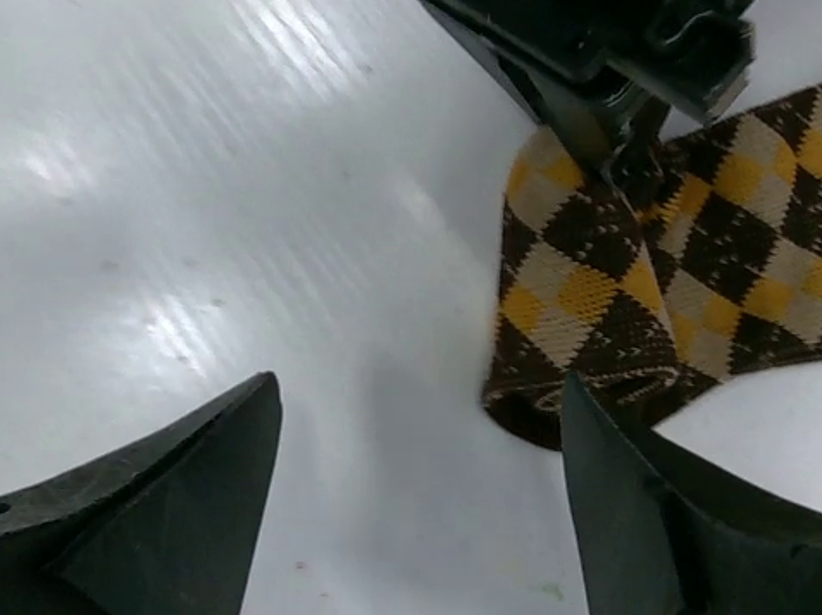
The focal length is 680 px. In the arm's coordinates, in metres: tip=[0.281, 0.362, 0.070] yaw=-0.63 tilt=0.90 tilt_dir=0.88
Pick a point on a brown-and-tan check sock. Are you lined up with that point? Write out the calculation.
Brown-and-tan check sock: pixel (809, 231)
Where the gripper would land if lowered vertically: (411, 374)
Gap right in the image: about 0.121 m
Gap up in the image: about 0.043 m
Image right, in the arm's axes = (cos(yaw), sin(yaw)) = (cos(-0.63), sin(-0.63)) = (0.808, -0.589)
Image up, in the arm's axes = (-sin(yaw), cos(yaw)) = (0.589, 0.808)
Move = gap right * image right + gap up * image up = 0.121 * (0.808, -0.589) + 0.043 * (0.589, 0.808) = (0.123, -0.037) m
Target = tip + move = (0.281, 0.362) + (0.123, -0.037) = (0.404, 0.325) m
Length of the move = sqrt(0.123^2 + (-0.037)^2) = 0.128 m
Lined up (within 0.02 m)? 0.128 >= 0.02, so no
